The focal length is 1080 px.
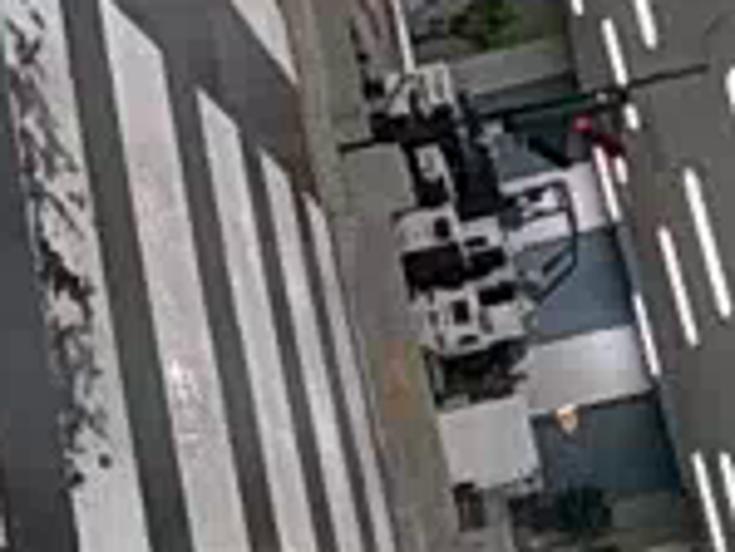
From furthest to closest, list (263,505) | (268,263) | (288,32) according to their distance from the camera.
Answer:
1. (288,32)
2. (268,263)
3. (263,505)

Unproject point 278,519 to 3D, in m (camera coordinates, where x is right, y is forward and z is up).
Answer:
(-0.342, 4.136, -0.942)

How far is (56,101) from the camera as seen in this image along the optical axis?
2.981 m

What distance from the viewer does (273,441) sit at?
4.357 metres

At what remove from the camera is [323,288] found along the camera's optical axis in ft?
20.325

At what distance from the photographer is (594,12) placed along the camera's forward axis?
11.740 meters

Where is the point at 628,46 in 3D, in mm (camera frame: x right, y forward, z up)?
(2501, 10224, 2200)

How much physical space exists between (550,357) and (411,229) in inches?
255.60

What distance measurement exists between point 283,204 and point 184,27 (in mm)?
1315

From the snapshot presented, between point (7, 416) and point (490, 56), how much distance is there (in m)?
13.586

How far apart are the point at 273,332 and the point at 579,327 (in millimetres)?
11153

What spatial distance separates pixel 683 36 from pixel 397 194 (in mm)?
2572

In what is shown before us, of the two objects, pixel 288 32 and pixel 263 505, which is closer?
pixel 263 505

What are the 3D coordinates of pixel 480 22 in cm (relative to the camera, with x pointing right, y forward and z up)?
(161.0, 1523.1, 361.3)

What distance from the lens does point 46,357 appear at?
256.9 centimetres

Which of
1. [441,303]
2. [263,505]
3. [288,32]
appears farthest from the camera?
[441,303]

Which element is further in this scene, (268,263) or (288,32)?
(288,32)

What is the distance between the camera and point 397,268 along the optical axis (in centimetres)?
818.6

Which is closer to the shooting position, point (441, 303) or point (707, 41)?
point (707, 41)

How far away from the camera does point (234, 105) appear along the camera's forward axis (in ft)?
16.564

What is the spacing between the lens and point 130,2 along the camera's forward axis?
3879 millimetres

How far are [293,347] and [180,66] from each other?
1457mm

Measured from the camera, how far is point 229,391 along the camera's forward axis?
154.07 inches
